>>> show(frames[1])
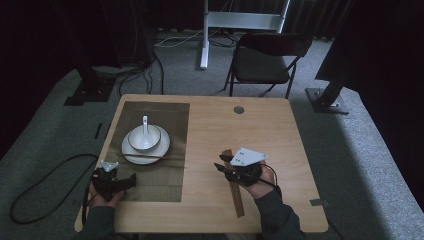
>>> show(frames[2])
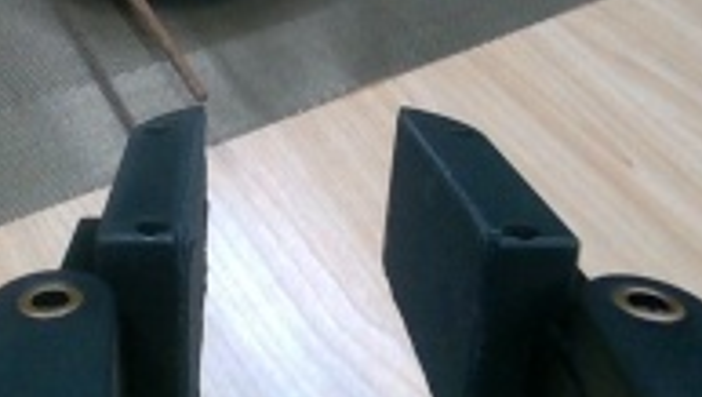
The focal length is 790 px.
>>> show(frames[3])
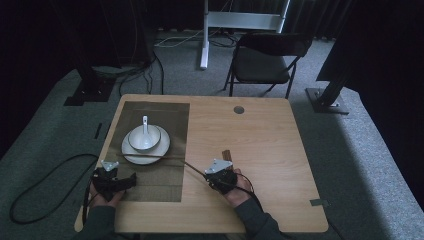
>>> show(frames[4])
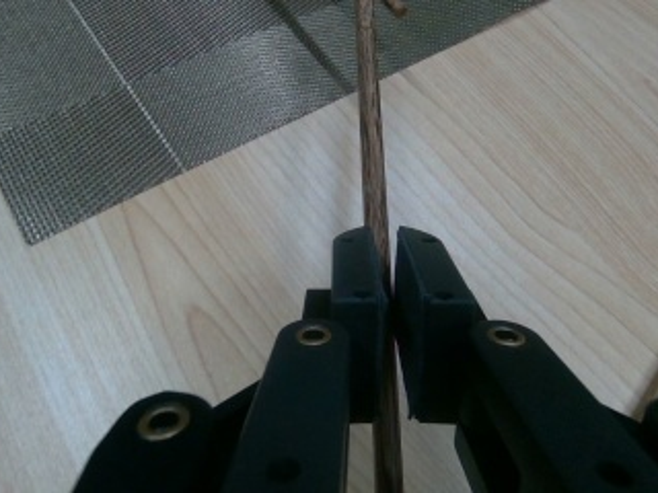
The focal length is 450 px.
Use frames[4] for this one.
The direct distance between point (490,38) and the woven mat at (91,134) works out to 180 millimeters.
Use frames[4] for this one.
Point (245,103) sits 181 millimeters from the camera.
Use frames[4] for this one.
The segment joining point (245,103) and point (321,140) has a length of 35 millimeters.
